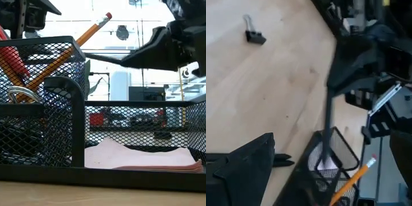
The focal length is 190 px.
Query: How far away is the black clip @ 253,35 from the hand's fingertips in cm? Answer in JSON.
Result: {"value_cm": 27.5}
